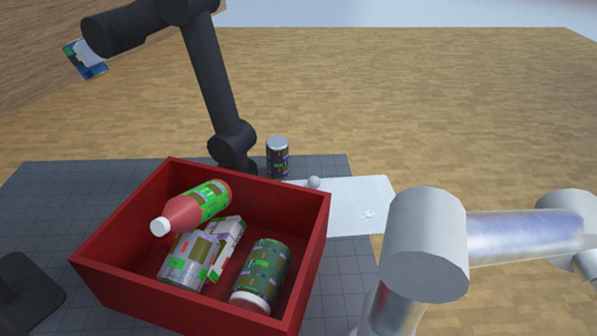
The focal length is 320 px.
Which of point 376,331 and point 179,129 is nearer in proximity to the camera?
point 376,331

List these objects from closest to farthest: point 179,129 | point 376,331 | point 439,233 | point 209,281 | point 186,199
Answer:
point 439,233, point 376,331, point 186,199, point 209,281, point 179,129

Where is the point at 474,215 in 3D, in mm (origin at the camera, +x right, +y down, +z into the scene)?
(207, 55, 382)

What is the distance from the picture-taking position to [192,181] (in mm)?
788

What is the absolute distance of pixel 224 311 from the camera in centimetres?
49.4

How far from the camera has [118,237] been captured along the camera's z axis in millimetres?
651

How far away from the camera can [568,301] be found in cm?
163.5

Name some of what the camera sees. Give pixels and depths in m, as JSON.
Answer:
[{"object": "jar", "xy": [189, 261], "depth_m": 0.586}, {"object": "bottle", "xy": [192, 208], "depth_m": 0.580}, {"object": "can", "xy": [277, 157], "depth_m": 0.906}]

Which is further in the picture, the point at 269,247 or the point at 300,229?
the point at 300,229

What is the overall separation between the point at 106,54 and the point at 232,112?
32.0cm

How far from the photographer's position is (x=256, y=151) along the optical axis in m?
2.511

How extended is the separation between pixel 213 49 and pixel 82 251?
0.479m

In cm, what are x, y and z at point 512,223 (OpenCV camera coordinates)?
(25.7, 6.7, 39.0)

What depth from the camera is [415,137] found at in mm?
2704

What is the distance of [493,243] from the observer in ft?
1.196

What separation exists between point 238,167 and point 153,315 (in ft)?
1.378

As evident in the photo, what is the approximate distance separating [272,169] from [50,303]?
1.903ft

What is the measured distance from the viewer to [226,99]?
0.785 m
